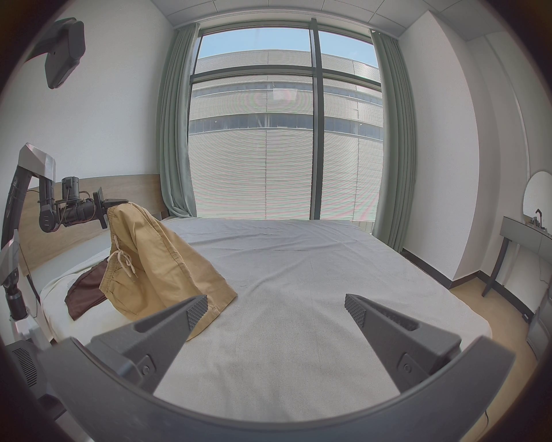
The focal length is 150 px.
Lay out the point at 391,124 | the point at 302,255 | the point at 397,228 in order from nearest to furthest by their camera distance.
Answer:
the point at 302,255 < the point at 391,124 < the point at 397,228

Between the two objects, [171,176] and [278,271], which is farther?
[171,176]

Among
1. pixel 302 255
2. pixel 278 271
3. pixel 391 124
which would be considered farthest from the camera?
pixel 391 124

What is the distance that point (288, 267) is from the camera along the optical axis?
65.4 centimetres

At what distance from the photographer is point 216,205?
1547mm

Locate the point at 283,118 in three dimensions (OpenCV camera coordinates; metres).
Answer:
(0.078, -1.052, 1.343)

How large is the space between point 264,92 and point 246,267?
1678 mm

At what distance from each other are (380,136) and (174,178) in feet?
7.357

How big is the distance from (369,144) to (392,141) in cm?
26.0

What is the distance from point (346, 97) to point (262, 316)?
1.972 m

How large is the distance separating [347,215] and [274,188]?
0.834 m

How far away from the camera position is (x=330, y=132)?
131.1 centimetres

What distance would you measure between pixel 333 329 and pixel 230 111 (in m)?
1.833

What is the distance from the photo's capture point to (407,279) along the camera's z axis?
1.633 ft

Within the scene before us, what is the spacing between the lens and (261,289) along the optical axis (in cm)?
50.9

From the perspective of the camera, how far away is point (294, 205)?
158.8 cm

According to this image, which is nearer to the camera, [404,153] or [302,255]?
[302,255]

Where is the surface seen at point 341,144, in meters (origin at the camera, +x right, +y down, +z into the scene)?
(0.663, -0.780, 1.338)

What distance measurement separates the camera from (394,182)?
127.7 centimetres

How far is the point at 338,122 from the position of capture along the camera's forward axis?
4.197ft

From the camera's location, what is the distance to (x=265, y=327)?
0.355 meters

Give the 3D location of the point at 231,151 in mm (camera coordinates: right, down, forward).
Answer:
(-461, -712, 1407)
